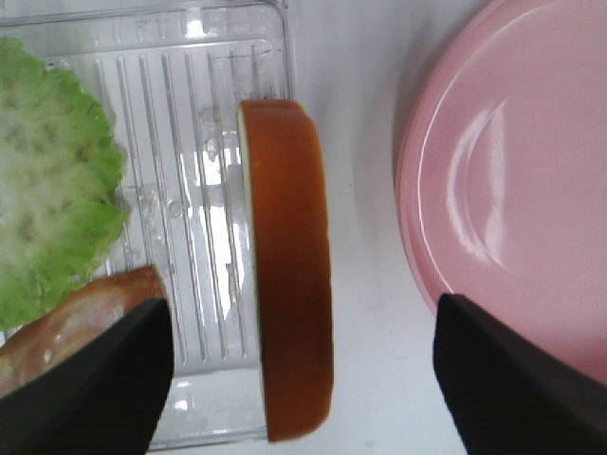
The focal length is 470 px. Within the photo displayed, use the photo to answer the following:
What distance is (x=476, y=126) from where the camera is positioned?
0.24 m

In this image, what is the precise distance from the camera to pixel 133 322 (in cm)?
10.2

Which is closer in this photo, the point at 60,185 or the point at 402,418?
the point at 60,185

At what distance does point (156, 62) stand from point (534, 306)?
9.33 inches

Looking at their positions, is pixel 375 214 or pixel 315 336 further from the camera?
pixel 375 214

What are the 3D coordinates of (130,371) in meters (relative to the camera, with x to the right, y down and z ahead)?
(-0.034, 0.033, 0.094)

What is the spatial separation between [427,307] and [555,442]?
0.19 m

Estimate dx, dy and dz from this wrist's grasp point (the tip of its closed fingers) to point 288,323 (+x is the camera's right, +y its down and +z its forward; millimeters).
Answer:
(-3, -4, -10)

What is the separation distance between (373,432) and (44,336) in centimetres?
18.2

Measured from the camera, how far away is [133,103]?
23.5cm

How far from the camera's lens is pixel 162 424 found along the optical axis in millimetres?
263

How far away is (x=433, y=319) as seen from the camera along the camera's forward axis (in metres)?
0.26

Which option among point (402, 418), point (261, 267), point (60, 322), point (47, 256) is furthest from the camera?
point (402, 418)

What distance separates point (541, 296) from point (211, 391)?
0.19 metres

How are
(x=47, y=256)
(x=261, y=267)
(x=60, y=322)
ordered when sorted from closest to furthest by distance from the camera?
(x=261, y=267)
(x=47, y=256)
(x=60, y=322)

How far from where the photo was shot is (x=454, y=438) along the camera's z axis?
0.896ft

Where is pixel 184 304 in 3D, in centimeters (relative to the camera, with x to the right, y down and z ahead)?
(-6.3, 5.3, 25.3)

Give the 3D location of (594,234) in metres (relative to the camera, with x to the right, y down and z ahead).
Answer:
(0.157, 0.015, 0.253)

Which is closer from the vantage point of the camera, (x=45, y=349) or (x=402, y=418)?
(x=45, y=349)

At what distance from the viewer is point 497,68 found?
23.3cm

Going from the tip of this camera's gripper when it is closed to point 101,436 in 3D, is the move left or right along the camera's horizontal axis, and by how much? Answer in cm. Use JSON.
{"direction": "left", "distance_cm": 3.4}

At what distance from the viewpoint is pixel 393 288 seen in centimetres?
25.7

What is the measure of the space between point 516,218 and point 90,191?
21.6 cm

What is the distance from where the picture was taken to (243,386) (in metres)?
0.26

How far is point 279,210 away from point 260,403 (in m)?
0.19

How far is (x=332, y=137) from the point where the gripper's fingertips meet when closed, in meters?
0.14

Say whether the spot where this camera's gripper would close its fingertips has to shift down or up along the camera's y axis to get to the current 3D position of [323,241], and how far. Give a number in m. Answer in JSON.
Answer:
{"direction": "up", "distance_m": 0.023}
